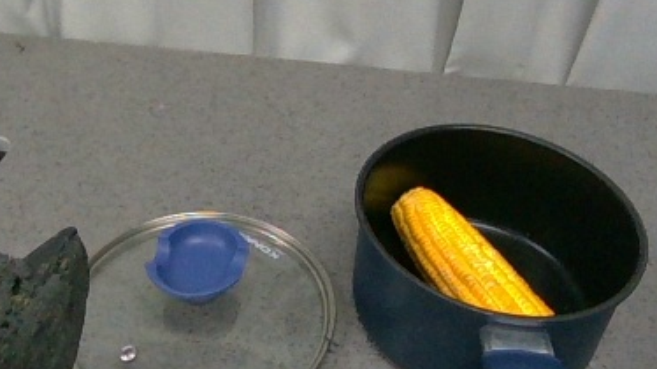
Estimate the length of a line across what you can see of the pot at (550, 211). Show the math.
True size ≈ 13.5 cm
Edges: (360, 317), (599, 338)
Size in the image = √((599 - 360)² + (338 - 317)²) = 240 px
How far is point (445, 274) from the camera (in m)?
0.410
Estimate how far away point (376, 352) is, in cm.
42.3
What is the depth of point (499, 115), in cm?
66.1
